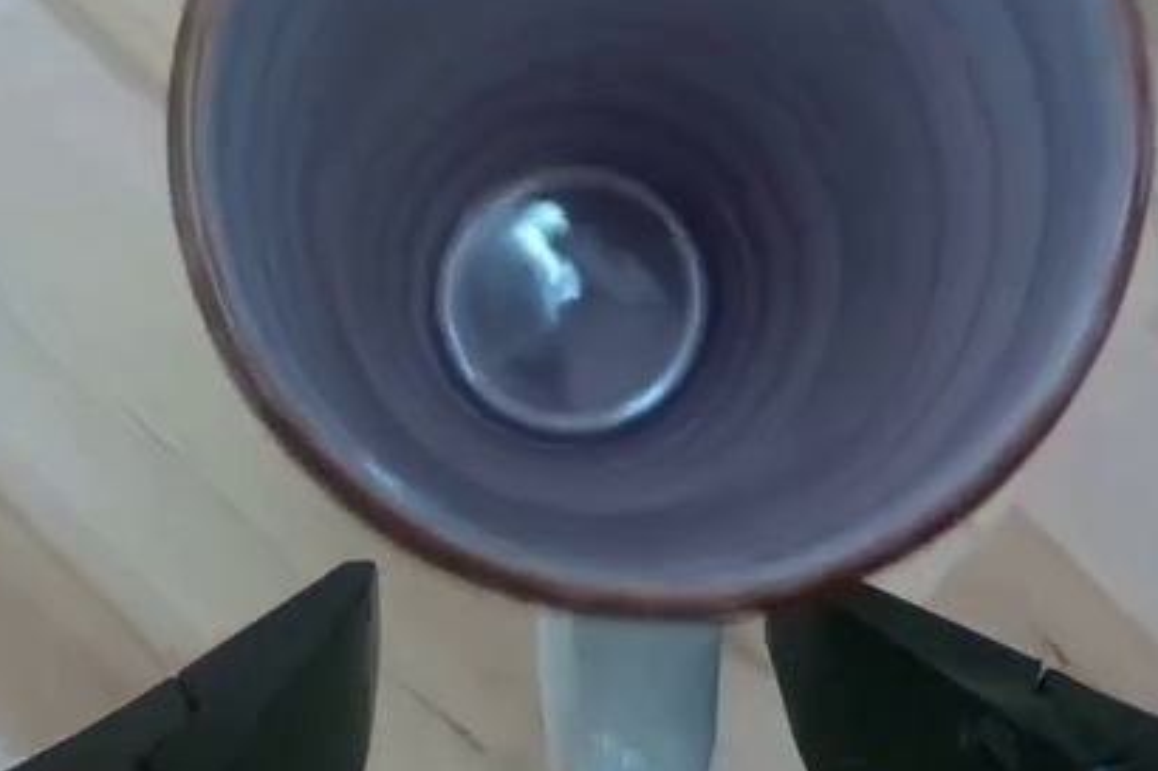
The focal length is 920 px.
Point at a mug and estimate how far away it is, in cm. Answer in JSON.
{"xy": [631, 278], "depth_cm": 16.5}
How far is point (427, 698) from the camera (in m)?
0.183
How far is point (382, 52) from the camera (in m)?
0.108
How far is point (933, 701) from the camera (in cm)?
7.3
